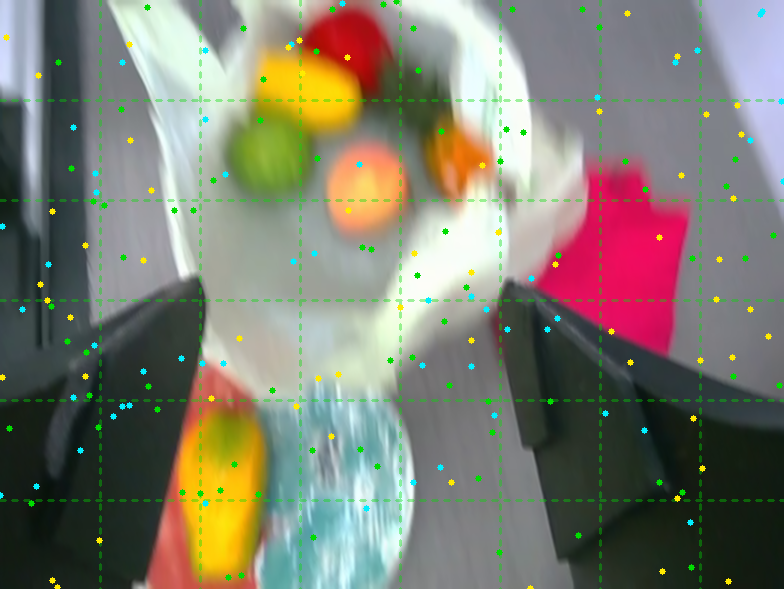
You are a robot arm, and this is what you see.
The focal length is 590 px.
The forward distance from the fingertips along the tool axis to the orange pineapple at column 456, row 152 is 0.284 m.
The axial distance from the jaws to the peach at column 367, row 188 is 0.259 m.
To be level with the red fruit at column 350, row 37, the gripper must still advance 0.395 m.
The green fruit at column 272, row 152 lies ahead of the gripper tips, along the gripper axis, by 0.288 m.
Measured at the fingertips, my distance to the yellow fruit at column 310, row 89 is 0.398 m.
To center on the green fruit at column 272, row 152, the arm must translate left.
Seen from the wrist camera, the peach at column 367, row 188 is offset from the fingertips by 0.003 m to the right.
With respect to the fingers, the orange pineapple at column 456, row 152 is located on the right.
